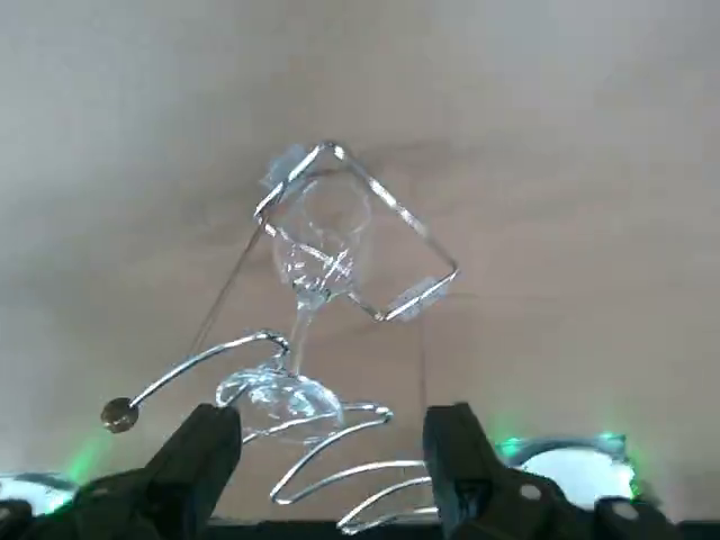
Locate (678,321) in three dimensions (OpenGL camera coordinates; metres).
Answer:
(0.355, -0.052, -0.485)

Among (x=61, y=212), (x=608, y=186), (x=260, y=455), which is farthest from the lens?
(x=260, y=455)

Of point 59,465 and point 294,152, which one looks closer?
point 294,152

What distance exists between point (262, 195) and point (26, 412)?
0.65m

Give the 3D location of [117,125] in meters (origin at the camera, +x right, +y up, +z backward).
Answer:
(-0.231, 0.140, -0.405)

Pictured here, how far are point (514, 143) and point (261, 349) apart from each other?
15.78 inches

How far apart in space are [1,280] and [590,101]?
69.2 cm

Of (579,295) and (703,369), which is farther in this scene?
(703,369)

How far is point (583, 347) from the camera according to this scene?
20.62 inches

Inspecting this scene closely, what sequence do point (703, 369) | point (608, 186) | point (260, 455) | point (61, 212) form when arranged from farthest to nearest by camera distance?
point (260, 455) > point (703, 369) > point (61, 212) > point (608, 186)

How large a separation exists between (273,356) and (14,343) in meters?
0.39

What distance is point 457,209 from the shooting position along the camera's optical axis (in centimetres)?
42.6

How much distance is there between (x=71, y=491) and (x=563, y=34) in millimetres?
1148

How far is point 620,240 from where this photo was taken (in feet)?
1.41

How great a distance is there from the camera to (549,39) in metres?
0.33

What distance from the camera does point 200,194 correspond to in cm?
44.4

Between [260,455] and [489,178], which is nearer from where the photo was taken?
[489,178]

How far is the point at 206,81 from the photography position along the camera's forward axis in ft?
1.22

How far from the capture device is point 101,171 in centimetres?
43.8

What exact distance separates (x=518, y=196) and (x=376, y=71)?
6.83 inches

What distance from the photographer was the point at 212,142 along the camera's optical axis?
407 millimetres

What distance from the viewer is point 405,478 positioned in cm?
76.4

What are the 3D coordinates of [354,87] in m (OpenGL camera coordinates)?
(-0.007, 0.158, -0.365)
